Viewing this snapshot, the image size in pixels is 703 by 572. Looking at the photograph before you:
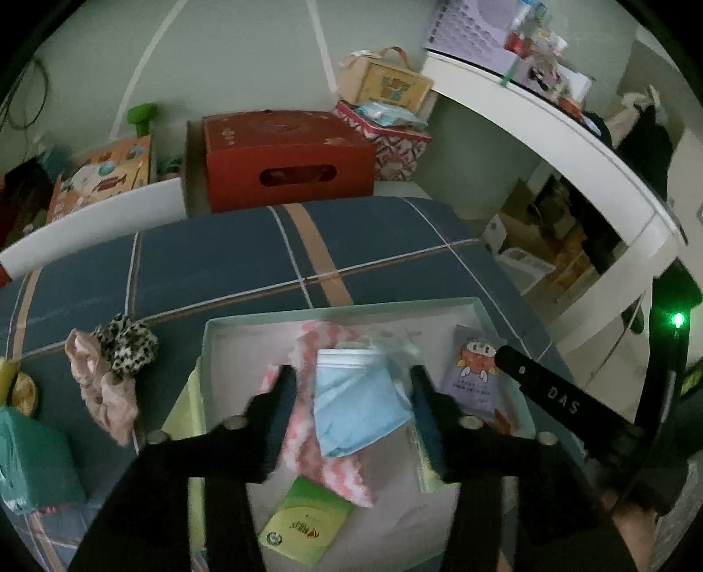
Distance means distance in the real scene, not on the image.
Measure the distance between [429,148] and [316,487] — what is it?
3.506 ft

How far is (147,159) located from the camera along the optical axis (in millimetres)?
323

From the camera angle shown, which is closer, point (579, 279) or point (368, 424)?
point (368, 424)

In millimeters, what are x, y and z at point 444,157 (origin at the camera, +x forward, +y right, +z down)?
(952, 392, -599)

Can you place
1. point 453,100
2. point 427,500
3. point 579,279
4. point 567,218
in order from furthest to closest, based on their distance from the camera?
1. point 567,218
2. point 579,279
3. point 453,100
4. point 427,500

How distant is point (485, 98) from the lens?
1.394 feet

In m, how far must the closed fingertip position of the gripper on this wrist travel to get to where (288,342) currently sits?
0.124

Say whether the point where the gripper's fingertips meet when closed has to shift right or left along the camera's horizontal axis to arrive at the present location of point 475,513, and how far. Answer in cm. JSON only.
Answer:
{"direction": "right", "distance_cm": 2.9}

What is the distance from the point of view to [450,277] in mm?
359

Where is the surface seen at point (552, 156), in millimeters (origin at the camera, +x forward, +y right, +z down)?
(355, 394, -284)

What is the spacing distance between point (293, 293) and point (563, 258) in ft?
5.420

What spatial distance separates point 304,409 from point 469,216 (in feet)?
5.026

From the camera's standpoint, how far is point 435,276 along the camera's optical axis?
352 millimetres

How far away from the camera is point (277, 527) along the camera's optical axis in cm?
13.6

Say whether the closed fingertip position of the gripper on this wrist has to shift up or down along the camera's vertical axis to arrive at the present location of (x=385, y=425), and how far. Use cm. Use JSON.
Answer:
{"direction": "down", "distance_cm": 2.4}

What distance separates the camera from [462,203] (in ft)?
4.184

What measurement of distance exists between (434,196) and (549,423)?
1.097 meters

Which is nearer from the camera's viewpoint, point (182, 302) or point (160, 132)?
point (182, 302)

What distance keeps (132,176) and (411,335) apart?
0.495m

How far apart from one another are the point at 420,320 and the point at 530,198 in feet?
5.118

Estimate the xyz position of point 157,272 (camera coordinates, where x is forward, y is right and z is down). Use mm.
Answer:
(255, -223, -35)

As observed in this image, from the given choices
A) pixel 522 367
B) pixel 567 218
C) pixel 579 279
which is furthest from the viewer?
pixel 567 218

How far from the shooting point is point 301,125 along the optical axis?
0.490 m

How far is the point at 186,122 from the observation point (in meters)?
0.444

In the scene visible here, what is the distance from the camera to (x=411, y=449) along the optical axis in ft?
0.706

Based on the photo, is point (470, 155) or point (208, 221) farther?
point (470, 155)

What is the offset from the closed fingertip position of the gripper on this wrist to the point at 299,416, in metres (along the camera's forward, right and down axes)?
(0.045, -0.035, 0.045)
